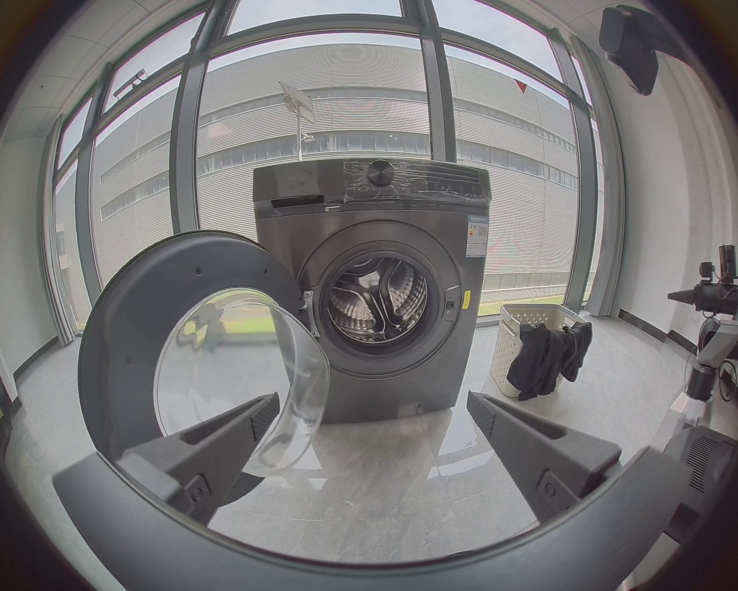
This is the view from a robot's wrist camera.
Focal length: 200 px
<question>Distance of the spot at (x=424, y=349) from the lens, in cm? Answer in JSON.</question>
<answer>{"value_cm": 57.1}</answer>
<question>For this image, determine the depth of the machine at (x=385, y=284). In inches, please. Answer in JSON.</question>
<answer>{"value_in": 20.3}</answer>
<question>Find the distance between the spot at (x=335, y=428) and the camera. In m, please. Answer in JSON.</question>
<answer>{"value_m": 0.649}</answer>
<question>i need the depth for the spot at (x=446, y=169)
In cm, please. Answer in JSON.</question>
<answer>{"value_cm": 40.8}</answer>
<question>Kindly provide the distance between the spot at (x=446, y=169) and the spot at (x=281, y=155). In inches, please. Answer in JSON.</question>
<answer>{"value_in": 36.6}</answer>
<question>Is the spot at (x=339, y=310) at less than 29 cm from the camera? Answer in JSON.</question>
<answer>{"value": false}</answer>
